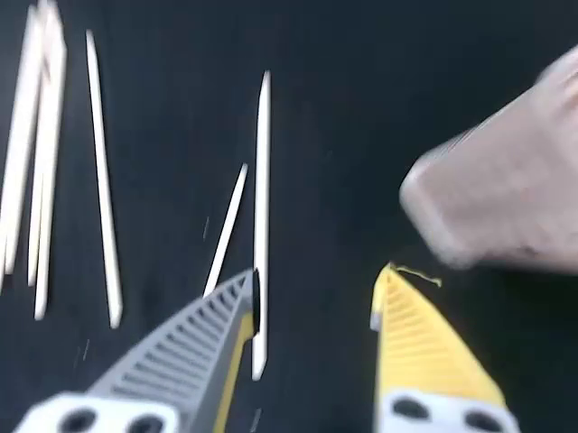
[INFO] farther of pixel (169,126) and pixel (96,411): pixel (169,126)
[INFO] pixel (35,123) range from camera: 27.4cm
[INFO] pixel (131,198) camera depth: 26.8cm
[INFO] Euclidean distance pixel (259,60) to pixel (35,123): 15.4cm
[INFO] pixel (86,69) distance from viewpoint: 27.5cm
[INFO] pixel (259,60) depth estimate: 27.2cm
[INFO] Euclidean pixel (169,126)–pixel (131,198): 5.3cm
[INFO] pixel (181,85) camera distance: 27.3cm
